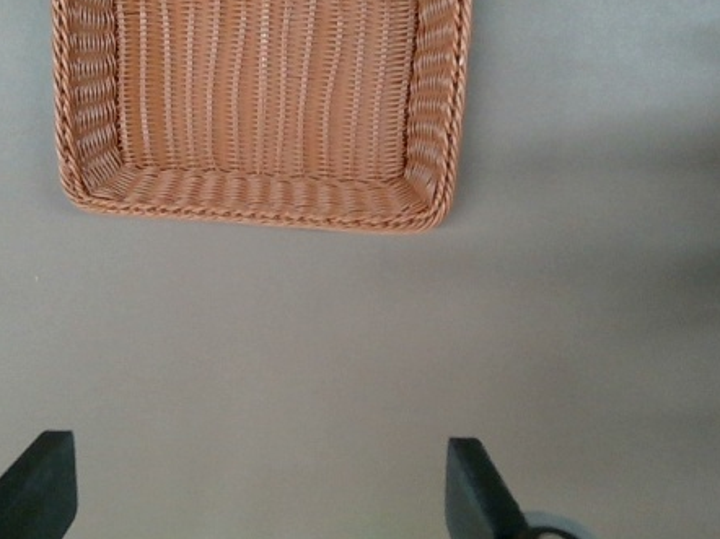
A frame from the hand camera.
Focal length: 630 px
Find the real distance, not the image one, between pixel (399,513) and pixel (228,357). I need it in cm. 25.8
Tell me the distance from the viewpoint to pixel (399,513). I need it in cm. 71.2
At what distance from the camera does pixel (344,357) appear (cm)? 65.8
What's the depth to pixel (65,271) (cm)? 61.8
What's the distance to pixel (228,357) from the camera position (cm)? 65.2
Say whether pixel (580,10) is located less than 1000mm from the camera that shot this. Yes.
